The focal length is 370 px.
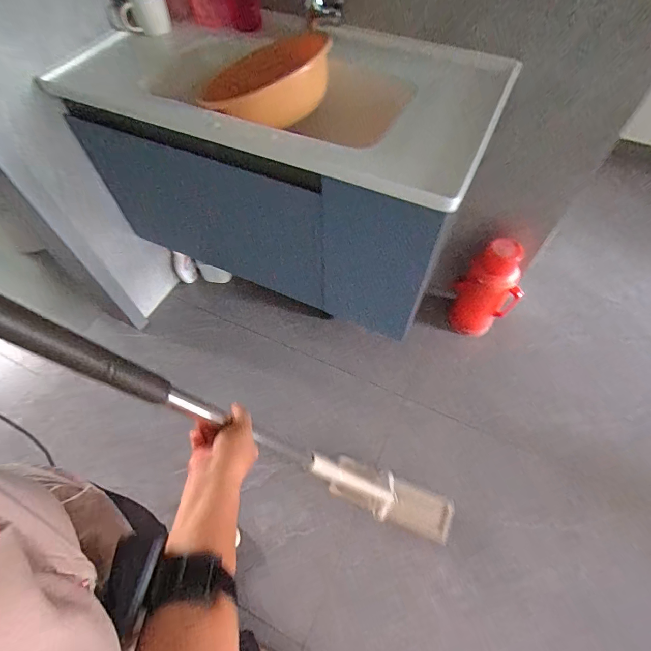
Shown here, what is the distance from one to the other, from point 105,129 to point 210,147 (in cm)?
36.1

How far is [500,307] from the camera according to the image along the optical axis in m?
1.305

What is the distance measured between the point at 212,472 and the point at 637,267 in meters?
2.054

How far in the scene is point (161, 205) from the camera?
1.166 m

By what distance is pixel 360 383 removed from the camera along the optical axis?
4.525 ft

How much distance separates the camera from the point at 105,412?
1312 millimetres

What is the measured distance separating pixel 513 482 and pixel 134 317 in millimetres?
1500

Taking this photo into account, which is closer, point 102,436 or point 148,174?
point 148,174

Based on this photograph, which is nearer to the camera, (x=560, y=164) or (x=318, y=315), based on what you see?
(x=560, y=164)

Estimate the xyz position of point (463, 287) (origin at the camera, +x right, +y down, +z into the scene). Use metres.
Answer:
(0.482, -0.135, 1.301)

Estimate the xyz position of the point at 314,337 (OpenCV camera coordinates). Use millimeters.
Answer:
(-45, 49, 1450)

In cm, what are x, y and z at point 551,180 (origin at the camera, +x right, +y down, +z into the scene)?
(65.4, -42.1, 107.7)

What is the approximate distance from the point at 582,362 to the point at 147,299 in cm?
172.2

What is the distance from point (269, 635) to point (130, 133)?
1.329m

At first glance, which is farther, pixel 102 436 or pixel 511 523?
pixel 102 436

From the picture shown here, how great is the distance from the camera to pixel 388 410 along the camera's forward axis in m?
1.342

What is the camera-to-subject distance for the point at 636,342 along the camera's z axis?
4.853 feet

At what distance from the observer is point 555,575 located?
1.043 metres

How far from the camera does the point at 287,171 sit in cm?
76.5

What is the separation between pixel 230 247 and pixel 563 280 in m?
1.406

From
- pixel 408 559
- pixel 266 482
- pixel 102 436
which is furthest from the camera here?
pixel 102 436

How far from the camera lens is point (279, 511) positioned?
1.121 m

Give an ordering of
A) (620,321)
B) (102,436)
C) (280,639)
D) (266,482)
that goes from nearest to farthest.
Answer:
1. (280,639)
2. (266,482)
3. (102,436)
4. (620,321)
